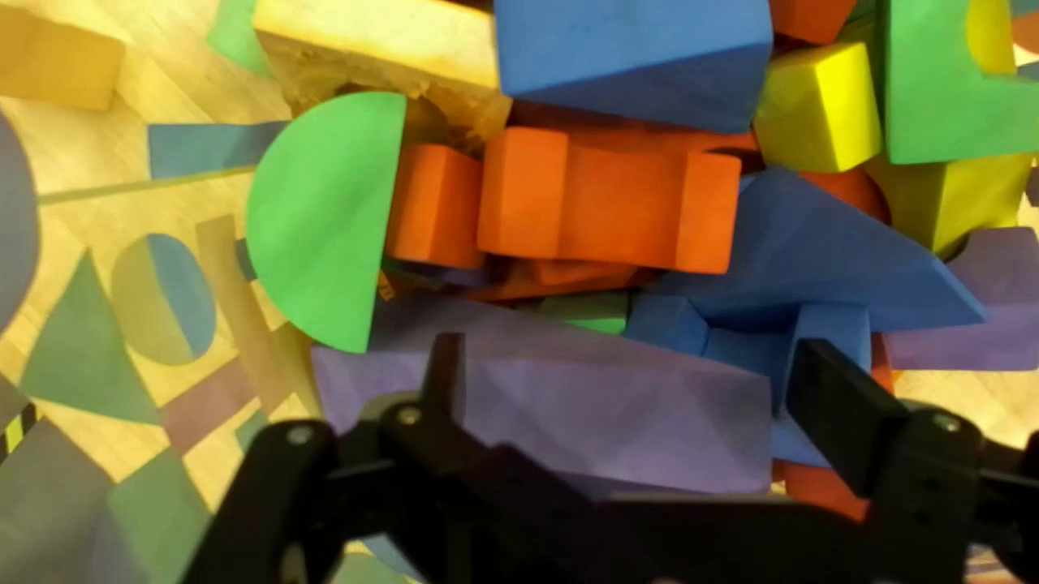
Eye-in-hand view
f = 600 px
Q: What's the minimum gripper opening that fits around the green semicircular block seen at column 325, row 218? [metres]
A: Something like 0.040 metres.
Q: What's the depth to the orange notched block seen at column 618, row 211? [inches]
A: It's about 7.1 inches away.
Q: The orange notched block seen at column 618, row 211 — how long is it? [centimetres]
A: I make the orange notched block seen at column 618, row 211 about 7.9 centimetres.
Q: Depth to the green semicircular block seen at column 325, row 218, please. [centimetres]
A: Estimated at 17.4 centimetres.
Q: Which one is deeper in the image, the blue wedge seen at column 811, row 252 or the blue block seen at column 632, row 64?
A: The farther one is the blue wedge.
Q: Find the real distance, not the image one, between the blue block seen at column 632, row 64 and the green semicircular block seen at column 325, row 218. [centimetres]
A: Around 9.7 centimetres, point to point.
